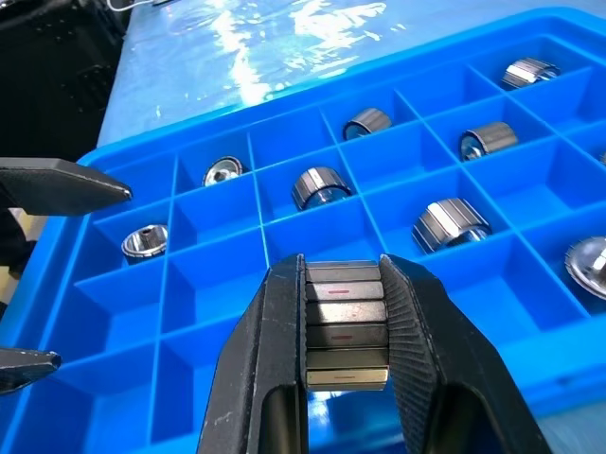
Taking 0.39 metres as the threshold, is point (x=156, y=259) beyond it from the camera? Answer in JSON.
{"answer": false}

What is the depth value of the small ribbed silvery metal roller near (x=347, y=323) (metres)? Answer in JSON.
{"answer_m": 0.089}

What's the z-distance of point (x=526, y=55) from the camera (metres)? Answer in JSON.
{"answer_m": 0.255}

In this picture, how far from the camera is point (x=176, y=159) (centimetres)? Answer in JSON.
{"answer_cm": 25.8}

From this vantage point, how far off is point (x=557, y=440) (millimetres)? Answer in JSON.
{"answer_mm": 136}

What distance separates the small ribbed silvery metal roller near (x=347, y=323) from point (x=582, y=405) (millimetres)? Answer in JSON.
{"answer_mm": 115}

